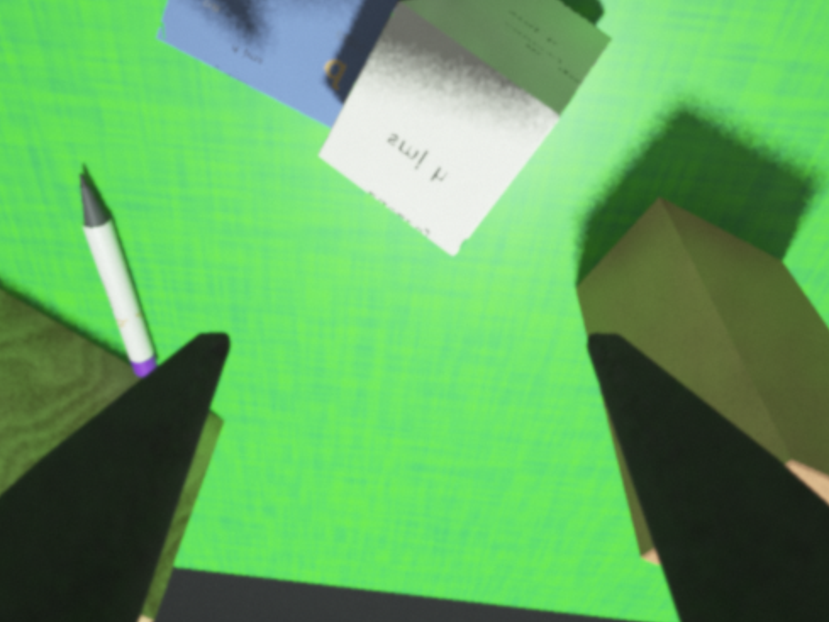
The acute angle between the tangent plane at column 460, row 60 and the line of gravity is 70 deg.
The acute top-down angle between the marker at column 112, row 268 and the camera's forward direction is 2 deg.
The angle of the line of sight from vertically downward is 42 deg.
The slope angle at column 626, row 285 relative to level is 90 deg.
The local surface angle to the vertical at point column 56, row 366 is 0 deg.
